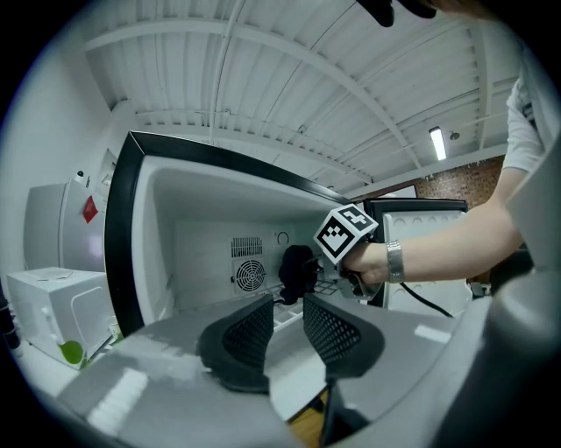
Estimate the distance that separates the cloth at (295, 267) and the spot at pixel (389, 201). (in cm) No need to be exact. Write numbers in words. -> twenty-eight centimetres
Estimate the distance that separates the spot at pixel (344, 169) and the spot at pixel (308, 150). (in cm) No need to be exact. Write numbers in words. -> one hundred sixteen centimetres
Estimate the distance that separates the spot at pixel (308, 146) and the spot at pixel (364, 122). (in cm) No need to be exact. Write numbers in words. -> one hundred eleven centimetres
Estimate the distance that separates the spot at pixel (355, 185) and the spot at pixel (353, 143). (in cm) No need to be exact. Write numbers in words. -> one hundred ninety centimetres
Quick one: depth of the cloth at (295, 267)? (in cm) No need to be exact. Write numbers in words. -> thirty centimetres
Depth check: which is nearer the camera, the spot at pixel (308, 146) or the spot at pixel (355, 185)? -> the spot at pixel (308, 146)
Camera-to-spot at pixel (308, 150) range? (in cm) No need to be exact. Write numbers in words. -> two hundred fifty centimetres
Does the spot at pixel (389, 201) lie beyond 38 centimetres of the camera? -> nope
